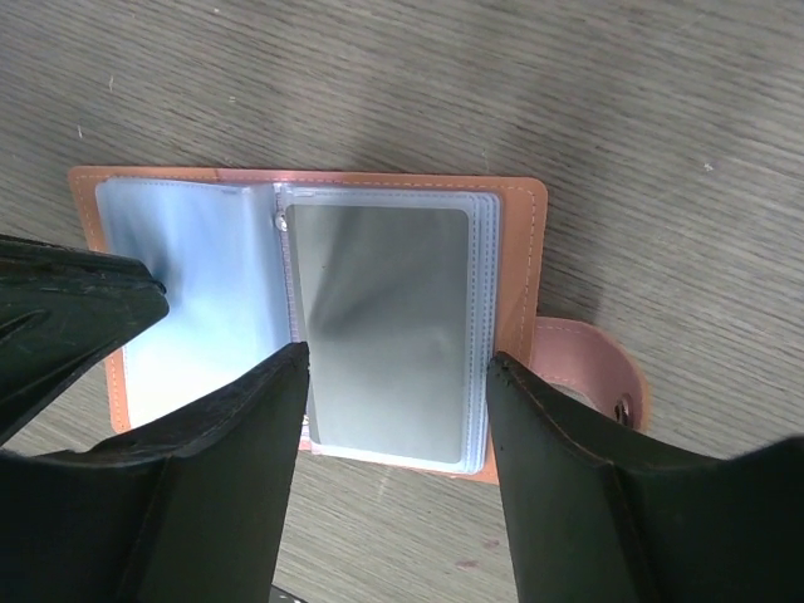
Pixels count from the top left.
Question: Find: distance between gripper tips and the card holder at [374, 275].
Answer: about 2.6cm

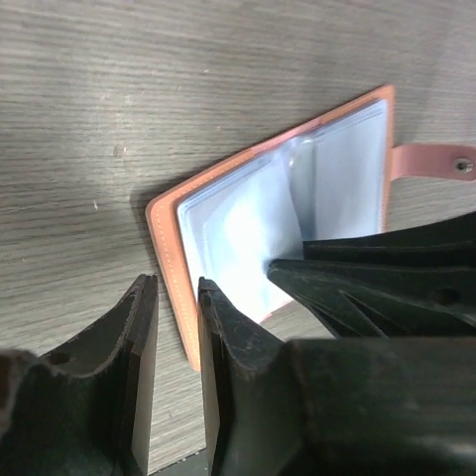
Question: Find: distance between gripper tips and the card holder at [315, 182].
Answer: about 9.8cm

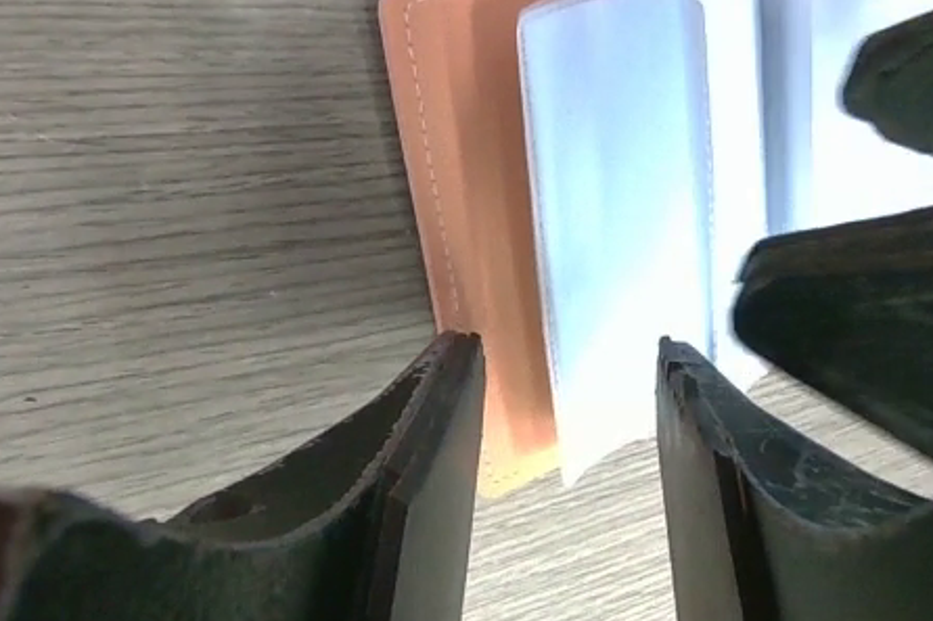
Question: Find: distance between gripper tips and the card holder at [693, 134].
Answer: about 4.9cm

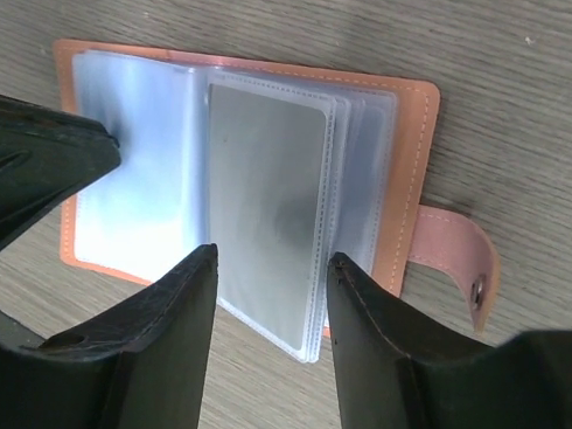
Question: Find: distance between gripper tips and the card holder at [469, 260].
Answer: about 6.6cm

